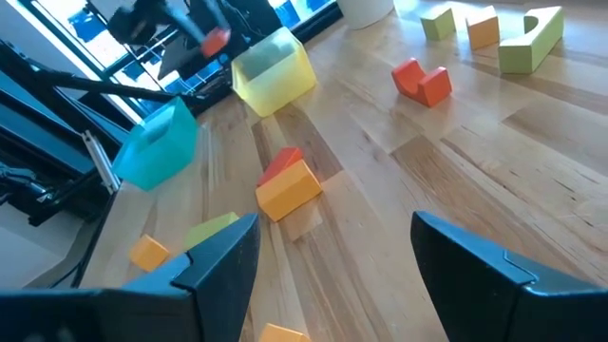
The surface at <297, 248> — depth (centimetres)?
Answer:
about 28.4cm
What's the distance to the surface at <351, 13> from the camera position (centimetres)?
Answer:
about 57.1cm
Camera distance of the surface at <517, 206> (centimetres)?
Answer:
about 21.2cm
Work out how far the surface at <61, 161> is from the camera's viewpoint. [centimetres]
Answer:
about 222.4cm
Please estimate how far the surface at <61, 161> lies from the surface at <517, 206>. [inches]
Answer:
about 110.5in
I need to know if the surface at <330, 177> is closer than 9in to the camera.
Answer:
no
